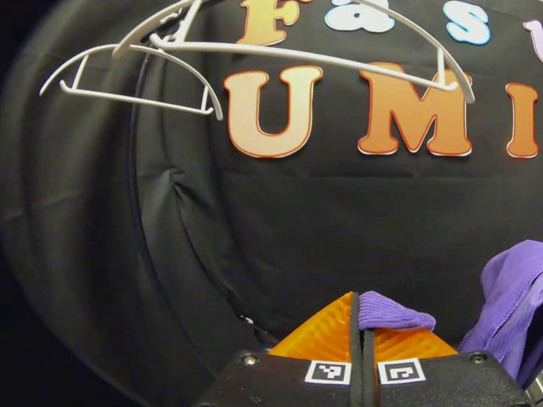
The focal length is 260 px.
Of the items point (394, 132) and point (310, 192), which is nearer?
point (394, 132)

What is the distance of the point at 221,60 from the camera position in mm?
727

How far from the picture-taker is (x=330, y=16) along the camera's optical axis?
57.6 centimetres

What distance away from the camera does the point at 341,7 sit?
21.96 inches

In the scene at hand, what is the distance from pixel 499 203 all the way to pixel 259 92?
0.87 metres

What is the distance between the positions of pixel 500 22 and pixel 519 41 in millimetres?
114

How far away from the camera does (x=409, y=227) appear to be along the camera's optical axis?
0.67m

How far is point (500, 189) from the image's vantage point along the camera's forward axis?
0.54 meters

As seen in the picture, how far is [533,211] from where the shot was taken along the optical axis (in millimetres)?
479

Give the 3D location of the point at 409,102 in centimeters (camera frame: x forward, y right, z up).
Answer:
(56.8, 37.0, 32.3)

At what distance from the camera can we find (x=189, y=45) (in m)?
0.15

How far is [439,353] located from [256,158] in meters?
0.76

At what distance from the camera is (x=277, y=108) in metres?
0.70

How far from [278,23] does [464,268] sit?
1141mm

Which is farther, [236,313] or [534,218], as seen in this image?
[236,313]

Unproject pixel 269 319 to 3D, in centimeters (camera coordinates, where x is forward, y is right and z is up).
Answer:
(95.1, -4.8, -53.9)

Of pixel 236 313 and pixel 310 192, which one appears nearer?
pixel 310 192
